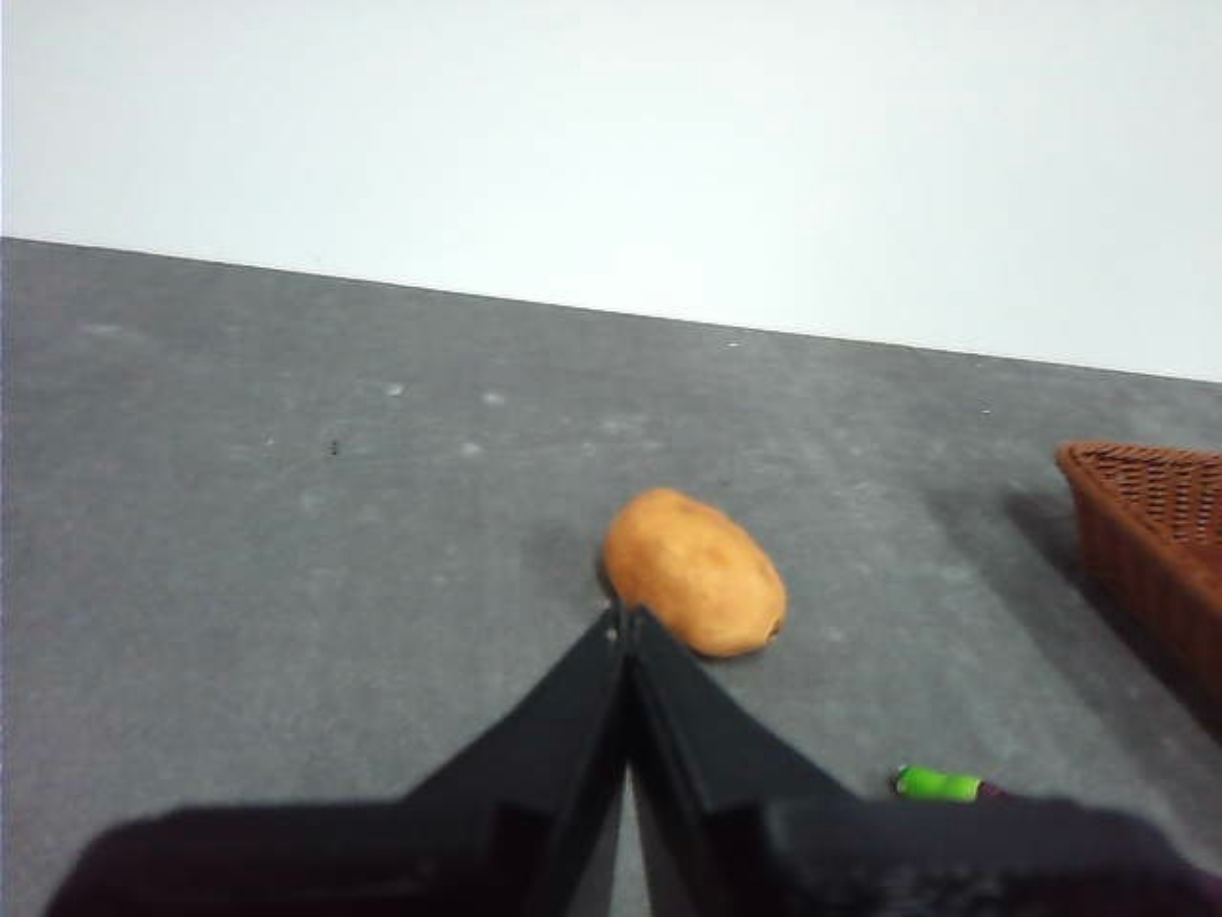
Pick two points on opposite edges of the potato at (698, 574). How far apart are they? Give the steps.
Physical span ≈ 9.1 cm
Edges: (616, 516), (778, 631)
Apparent span = √((778 - 616)² + (631 - 516)²) = 199 px
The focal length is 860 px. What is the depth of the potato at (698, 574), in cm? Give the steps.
Distance = focal length × physical span / apparent span = 860 × 9.1 / 199 = 39.3 cm
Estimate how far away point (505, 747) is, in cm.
8.8
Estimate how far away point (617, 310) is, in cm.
77.5
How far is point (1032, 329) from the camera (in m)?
0.864
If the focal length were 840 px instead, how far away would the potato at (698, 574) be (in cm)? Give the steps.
Distance = focal length × physical span / apparent span = 840 × 9.1 / 199 = 38.4 cm
